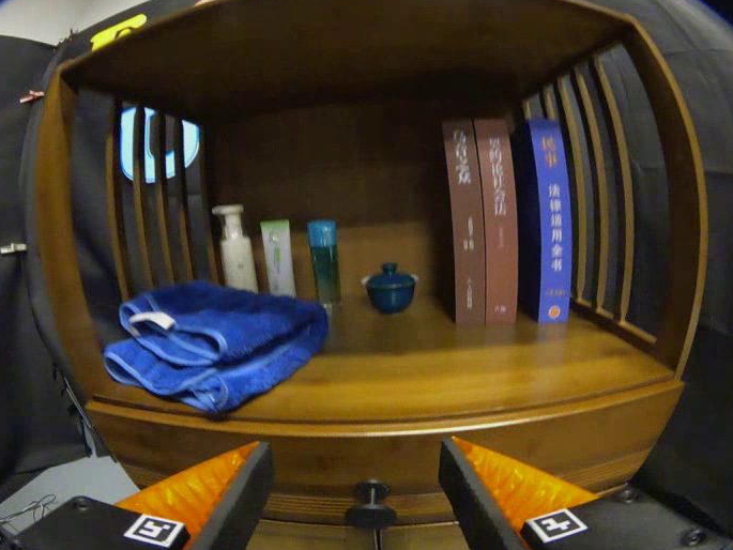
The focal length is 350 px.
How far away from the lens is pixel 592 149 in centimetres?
32.0

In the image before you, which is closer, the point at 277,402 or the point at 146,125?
the point at 277,402

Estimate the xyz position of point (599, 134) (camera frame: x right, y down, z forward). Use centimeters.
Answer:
(27.2, -19.6, 31.1)

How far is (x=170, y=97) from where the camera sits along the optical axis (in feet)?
1.167

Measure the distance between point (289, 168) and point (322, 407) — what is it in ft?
1.446

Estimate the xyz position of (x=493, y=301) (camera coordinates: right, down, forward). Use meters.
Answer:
(0.148, 0.033, 0.387)

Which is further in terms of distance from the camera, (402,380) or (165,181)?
(165,181)

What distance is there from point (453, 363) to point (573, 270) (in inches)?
9.44

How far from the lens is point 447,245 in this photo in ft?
1.788

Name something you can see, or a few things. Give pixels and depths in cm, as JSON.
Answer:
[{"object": "drawer", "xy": [370, 475], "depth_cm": 21.2}, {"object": "folded blue towel", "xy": [215, 341], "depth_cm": 25.6}, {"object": "small lidded pot", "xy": [392, 289], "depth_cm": 43.4}]

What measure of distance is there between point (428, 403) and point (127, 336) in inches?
11.32

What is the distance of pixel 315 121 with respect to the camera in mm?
520

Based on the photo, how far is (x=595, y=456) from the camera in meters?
0.201

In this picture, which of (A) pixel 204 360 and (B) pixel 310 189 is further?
(B) pixel 310 189

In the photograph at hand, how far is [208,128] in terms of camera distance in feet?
1.671

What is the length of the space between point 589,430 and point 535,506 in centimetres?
17.7

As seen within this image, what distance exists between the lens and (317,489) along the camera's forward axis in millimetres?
217

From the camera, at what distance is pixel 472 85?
1.429 ft
